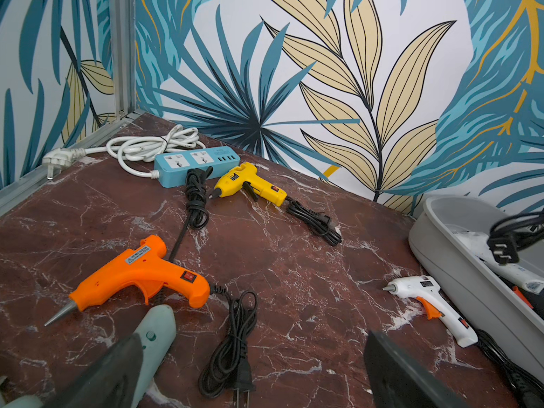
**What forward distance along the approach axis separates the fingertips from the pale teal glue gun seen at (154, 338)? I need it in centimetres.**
8.1 centimetres

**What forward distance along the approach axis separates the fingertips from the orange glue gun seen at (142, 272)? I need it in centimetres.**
13.8 centimetres

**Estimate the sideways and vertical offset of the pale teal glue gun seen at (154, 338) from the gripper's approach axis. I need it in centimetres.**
9.1 centimetres left and 11.1 centimetres down

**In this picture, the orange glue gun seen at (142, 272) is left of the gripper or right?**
left

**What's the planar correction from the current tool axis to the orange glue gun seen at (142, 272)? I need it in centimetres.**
12.0 centimetres left and 8.6 centimetres down

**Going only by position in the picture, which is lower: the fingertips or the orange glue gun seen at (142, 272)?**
the fingertips

